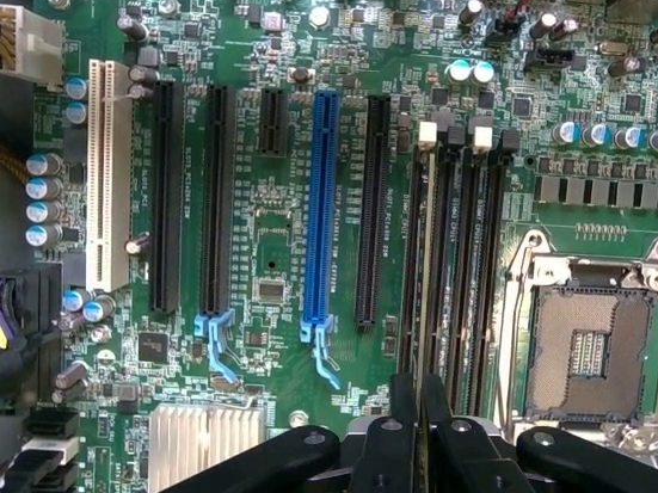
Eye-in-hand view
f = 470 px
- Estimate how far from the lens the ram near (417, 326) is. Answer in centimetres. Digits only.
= 19.8
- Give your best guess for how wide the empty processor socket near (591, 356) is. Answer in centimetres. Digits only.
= 5.0
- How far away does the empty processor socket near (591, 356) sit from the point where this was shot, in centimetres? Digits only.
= 20.2
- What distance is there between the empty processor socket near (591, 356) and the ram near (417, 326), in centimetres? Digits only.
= 7.7
